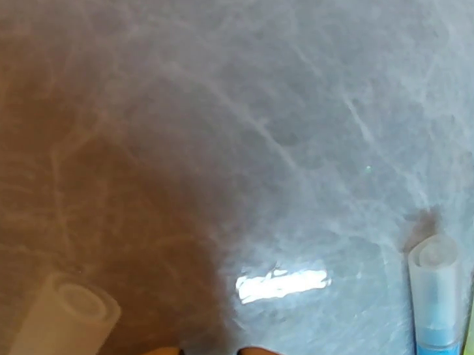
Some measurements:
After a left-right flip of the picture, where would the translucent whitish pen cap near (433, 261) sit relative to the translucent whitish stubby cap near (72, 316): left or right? Left
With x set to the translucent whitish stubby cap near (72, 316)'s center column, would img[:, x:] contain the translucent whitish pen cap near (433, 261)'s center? Yes
